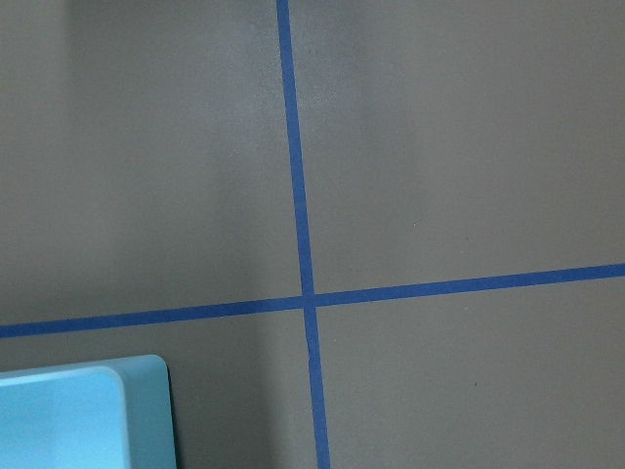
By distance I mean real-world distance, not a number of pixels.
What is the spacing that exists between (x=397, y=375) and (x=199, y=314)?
0.17m

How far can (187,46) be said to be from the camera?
15.50 inches

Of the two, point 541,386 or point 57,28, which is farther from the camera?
point 57,28

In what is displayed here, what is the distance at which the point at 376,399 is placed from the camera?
36.6cm

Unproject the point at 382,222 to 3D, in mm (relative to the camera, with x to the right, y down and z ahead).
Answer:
(59, -9, 379)

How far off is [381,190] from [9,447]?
370mm

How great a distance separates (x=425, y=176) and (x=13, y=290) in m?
0.36

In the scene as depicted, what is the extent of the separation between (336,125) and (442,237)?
0.430 feet

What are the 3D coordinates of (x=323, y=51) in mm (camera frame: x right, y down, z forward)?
(10, -158, 392)

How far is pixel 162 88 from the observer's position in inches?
15.38

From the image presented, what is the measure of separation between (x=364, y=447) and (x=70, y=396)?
9.53 inches

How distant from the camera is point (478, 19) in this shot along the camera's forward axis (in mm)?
394

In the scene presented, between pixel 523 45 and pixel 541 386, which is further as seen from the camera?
pixel 523 45

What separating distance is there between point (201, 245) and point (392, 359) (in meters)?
0.18

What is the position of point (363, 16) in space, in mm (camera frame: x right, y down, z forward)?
(45, -190, 395)

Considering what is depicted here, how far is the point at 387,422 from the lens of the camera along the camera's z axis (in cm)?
36.5

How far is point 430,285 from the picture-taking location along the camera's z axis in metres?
0.37

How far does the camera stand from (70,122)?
1.275ft

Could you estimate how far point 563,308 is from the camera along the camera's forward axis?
1.218 ft

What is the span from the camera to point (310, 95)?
1.276 feet

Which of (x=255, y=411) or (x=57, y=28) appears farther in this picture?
(x=57, y=28)
